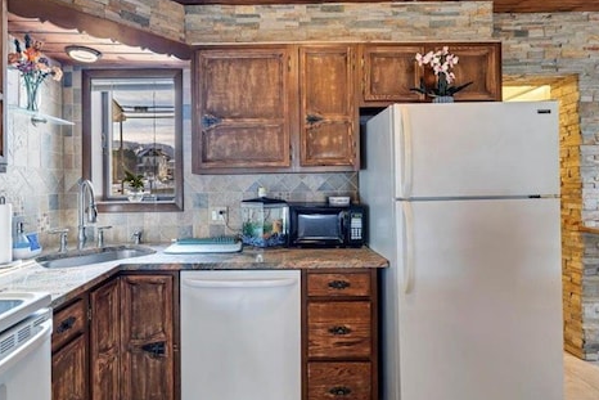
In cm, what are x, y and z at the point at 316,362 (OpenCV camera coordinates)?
(9, 87, 221)

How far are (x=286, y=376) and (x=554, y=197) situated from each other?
1.64m

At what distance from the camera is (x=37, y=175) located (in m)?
2.41

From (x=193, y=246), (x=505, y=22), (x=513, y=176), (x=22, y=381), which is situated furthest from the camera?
(x=505, y=22)

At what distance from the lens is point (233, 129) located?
254cm

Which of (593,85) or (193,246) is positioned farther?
(593,85)

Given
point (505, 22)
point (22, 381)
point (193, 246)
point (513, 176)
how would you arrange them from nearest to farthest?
point (22, 381) < point (513, 176) < point (193, 246) < point (505, 22)

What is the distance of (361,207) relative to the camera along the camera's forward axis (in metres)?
2.57

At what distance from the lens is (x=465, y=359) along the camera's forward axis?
2.06 meters

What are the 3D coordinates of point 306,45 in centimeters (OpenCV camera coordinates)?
(4, -98, 252)

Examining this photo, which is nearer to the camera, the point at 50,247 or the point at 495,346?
the point at 495,346

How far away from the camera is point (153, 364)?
7.10 ft

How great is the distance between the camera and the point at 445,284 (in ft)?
6.66

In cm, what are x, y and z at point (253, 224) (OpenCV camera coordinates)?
(-31, 16, 268)

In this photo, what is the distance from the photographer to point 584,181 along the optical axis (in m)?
3.18

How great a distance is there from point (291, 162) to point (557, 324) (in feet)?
5.38

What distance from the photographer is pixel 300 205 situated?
2.80 metres

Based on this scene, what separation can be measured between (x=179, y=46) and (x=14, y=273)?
1550 mm

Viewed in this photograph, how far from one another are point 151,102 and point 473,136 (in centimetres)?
214

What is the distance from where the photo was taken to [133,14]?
2.40 meters

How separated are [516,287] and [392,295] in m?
0.59

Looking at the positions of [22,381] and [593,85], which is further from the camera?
[593,85]

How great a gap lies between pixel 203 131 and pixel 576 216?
2867 mm
